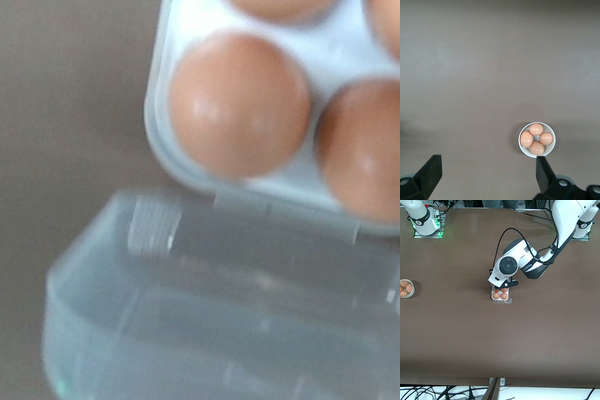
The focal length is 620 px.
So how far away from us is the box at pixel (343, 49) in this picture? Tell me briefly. 18.4cm, roughly.
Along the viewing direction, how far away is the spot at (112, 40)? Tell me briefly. About 21.9cm from the camera.
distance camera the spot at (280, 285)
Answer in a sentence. The camera is 22.9cm from the spot at (280, 285).
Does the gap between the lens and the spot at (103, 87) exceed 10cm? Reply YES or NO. YES
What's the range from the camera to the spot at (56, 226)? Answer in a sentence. The depth is 25.0cm.
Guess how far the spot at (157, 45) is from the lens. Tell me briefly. Somewhere near 21.0cm.
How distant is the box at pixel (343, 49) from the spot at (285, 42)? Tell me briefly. Just about 1.7cm.
